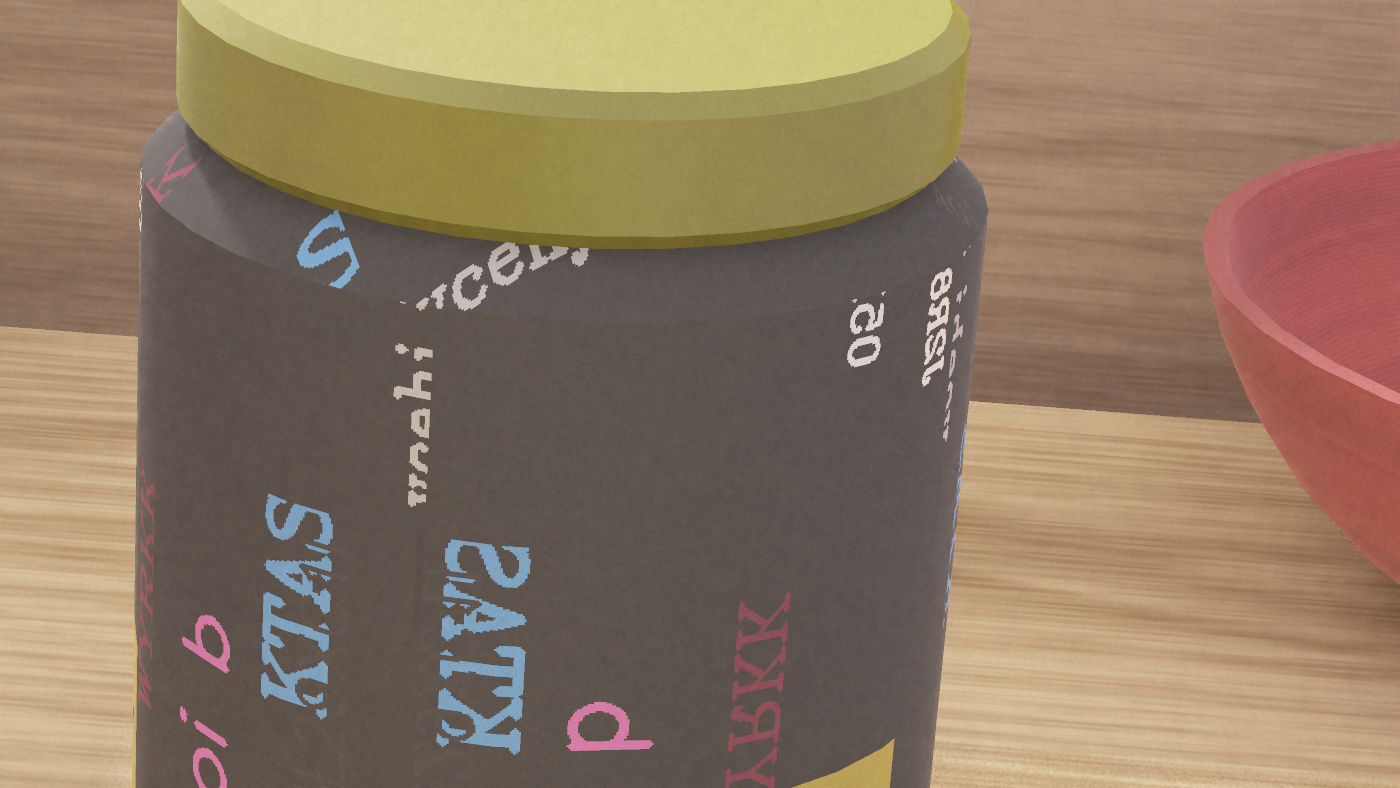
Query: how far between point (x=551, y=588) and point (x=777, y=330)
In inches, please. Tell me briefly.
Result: approx 1.3 inches
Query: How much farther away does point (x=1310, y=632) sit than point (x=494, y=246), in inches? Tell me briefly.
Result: About 6.1 inches further away.
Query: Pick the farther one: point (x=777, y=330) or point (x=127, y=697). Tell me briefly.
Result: Point (x=127, y=697) sits farther back.
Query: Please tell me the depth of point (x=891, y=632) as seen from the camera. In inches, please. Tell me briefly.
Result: It's 14.5 inches away.
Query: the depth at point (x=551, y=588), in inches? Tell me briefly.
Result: Depth: 13.6 inches.
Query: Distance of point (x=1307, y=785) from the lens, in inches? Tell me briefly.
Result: Depth: 17.8 inches.
